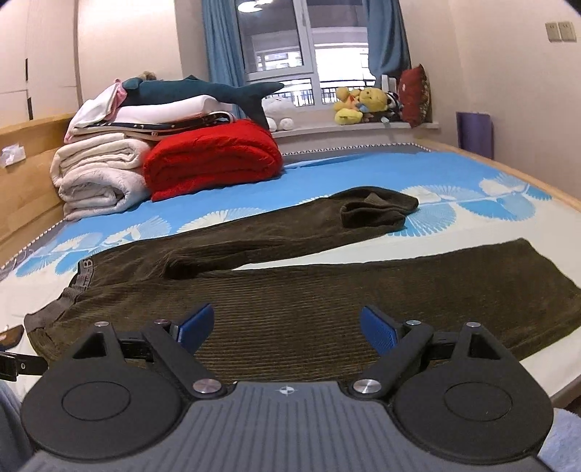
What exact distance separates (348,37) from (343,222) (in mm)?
2276

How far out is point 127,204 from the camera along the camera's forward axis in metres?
1.009

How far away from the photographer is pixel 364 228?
518mm

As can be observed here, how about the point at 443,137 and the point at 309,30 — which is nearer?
the point at 443,137

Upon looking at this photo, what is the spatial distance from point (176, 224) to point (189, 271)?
0.348 m

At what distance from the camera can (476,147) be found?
44.69 inches

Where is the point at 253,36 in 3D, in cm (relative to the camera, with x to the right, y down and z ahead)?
(-30.8, -183.5, 186.7)

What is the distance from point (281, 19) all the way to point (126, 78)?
145.0 centimetres

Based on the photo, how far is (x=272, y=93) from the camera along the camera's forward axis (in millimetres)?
1046

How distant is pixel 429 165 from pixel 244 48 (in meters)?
1.943

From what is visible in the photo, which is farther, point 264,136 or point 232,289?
point 264,136

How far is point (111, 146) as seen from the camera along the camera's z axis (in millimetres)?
980

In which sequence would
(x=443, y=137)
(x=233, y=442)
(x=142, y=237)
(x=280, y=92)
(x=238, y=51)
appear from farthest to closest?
(x=280, y=92) → (x=238, y=51) → (x=443, y=137) → (x=142, y=237) → (x=233, y=442)

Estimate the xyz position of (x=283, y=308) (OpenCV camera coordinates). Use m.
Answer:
(-0.006, 0.086, 0.362)

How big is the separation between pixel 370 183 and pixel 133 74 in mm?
1552

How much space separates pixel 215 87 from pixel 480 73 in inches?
56.88

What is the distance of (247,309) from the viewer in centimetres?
36.9

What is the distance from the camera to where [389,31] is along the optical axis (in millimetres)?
1512

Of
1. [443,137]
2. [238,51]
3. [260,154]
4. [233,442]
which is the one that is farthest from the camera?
[238,51]

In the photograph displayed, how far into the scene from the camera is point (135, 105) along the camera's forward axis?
104.9cm

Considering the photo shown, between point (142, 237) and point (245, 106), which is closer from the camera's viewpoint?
point (142, 237)

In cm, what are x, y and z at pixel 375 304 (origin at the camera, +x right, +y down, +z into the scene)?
(11.4, 7.8, 33.9)

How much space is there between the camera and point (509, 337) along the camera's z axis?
231 millimetres
